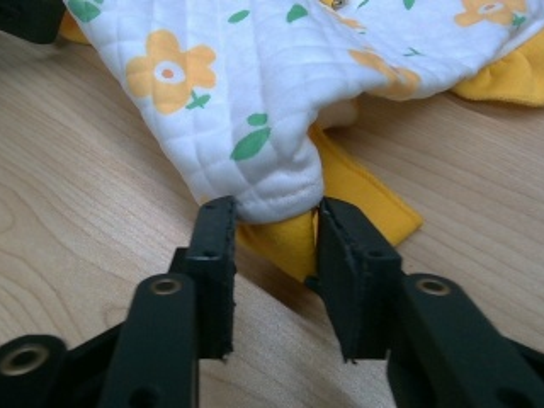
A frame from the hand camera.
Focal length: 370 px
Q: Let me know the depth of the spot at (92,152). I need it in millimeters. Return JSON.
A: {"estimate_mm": 150}
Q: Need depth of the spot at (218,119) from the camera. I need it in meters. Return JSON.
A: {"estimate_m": 0.103}
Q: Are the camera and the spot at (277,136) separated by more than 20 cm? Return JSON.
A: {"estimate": false}
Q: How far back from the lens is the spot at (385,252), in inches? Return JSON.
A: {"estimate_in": 2.9}
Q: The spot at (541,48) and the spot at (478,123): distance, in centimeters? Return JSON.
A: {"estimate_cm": 4.4}
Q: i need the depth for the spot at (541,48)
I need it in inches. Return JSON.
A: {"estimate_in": 6.6}
